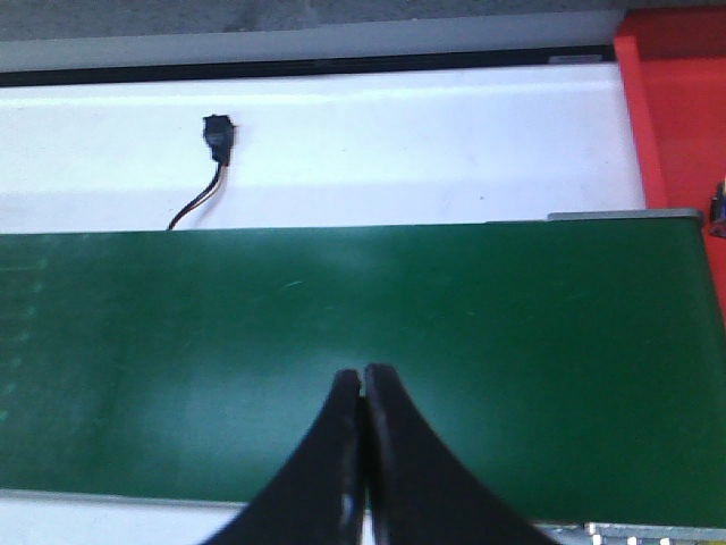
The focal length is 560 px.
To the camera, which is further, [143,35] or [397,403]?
[143,35]

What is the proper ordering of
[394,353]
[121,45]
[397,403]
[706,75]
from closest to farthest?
[397,403] → [394,353] → [706,75] → [121,45]

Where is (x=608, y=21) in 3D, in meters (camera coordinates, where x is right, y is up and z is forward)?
(0.174, 0.167, 0.395)

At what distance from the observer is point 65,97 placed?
0.479 metres

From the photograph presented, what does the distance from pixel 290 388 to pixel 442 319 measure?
0.084 metres

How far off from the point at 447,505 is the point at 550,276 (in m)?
0.237

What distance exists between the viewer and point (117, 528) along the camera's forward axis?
1.087 feet

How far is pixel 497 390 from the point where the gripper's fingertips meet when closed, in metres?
0.166

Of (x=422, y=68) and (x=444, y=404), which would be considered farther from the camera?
(x=422, y=68)

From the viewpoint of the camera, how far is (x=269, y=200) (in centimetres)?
40.9

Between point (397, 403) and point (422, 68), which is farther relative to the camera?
point (422, 68)

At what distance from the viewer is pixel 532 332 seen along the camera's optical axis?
0.907 feet

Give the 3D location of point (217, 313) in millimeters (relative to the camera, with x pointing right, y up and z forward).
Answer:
(-77, -29, 301)

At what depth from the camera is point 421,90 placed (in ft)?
1.426

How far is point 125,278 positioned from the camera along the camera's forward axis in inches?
12.49

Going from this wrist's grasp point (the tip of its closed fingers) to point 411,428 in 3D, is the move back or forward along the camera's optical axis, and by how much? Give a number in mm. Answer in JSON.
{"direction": "back", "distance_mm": 30}

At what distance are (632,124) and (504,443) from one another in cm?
23.0

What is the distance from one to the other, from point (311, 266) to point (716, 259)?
24.8 centimetres

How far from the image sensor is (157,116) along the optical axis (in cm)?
45.8

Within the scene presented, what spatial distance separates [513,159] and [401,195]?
3.29 inches

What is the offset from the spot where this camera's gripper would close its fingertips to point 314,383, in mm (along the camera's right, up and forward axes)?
(-26, -30, 163)

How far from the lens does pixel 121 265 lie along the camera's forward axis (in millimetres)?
321

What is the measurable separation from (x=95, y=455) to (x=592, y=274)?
0.264m

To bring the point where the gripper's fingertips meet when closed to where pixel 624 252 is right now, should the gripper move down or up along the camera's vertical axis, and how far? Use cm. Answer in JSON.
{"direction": "up", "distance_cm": 3.5}

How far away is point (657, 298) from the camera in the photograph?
0.904ft

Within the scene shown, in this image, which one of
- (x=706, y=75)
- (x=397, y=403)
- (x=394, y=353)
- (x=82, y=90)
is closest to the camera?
(x=397, y=403)

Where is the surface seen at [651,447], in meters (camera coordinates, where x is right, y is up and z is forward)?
(0.129, -0.083, 0.249)
